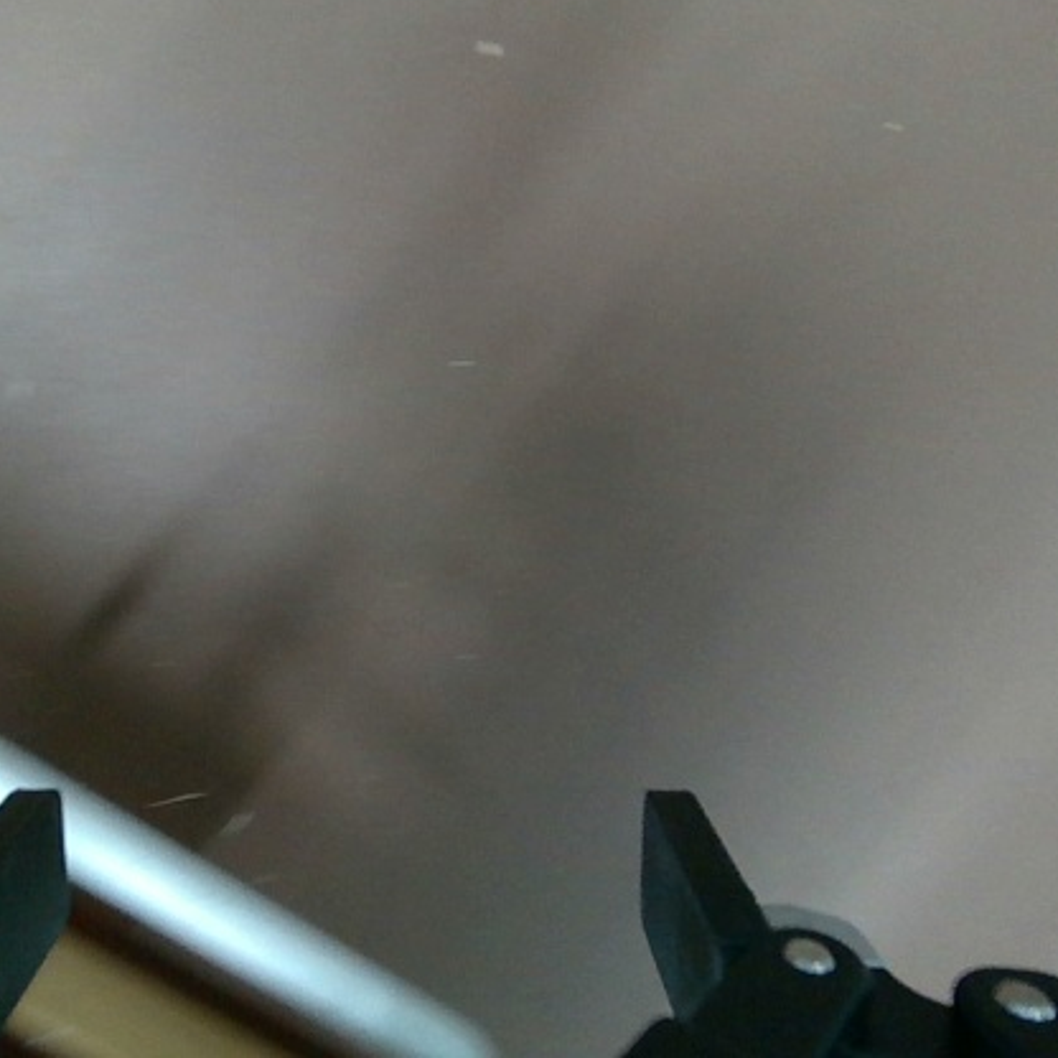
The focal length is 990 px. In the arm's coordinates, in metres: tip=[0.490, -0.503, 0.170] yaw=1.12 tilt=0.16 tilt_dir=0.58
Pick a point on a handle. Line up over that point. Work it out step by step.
Handle: at (103, 858)
Spot straight below the gripper: (311, 551)
Error right in the image ≈ -0.060 m
Error up in the image ≈ -0.058 m
Image right, in the arm's axes = (cos(yaw), sin(yaw)) = (cos(1.12), sin(1.12)) = (0.436, 0.900)
Image up, in the arm's axes = (-sin(yaw), cos(yaw)) = (-0.900, 0.436)
Move = error right · image right + error up · image up = -0.060 · (0.436, 0.900) + (-0.058) · (-0.900, 0.436) = (0.026, -0.079) m
Target = tip + move = (0.490, -0.503) + (0.026, -0.079) = (0.516, -0.582) m
Distance to move = √(0.026² + (-0.079)²) = 0.083 m
Lined up already (within 0.02 m)? 0.083 ≥ 0.02, so no
